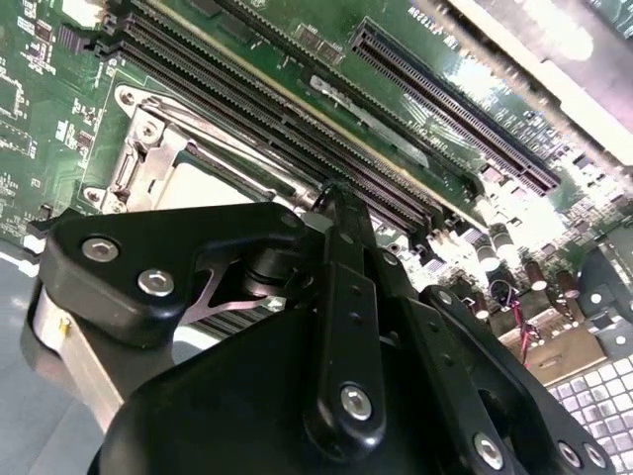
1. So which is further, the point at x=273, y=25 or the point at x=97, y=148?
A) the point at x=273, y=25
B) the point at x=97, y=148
B
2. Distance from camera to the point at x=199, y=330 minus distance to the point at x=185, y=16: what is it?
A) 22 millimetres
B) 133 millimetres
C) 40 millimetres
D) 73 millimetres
B
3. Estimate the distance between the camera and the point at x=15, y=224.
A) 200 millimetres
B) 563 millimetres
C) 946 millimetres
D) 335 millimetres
A
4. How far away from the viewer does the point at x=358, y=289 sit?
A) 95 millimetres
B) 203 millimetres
A
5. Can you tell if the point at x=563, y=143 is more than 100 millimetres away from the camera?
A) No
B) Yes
B
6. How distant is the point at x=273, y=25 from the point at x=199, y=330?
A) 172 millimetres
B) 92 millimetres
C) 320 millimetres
A
